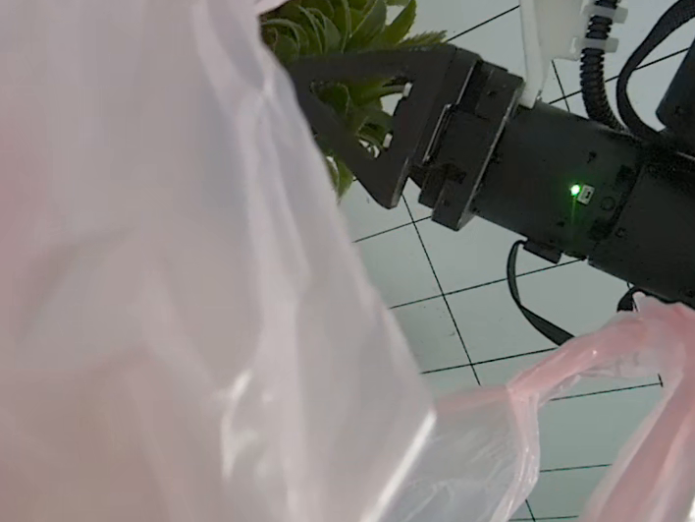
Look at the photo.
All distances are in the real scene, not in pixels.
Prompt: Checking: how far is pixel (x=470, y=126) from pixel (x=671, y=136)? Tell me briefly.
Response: Straight line: 2.9 in.

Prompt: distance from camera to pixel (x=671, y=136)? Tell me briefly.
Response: It's about 11.1 in away.

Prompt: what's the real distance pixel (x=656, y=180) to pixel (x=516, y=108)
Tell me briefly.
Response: My estimate is 2.3 in.

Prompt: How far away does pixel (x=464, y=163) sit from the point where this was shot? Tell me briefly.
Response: Its depth is about 11.4 in.

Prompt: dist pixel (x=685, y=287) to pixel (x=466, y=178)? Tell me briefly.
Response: It's about 3.7 in.

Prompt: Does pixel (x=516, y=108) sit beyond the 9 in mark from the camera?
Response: Yes

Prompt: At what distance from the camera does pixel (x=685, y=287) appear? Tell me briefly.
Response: Roughly 11.6 in from the viewpoint.

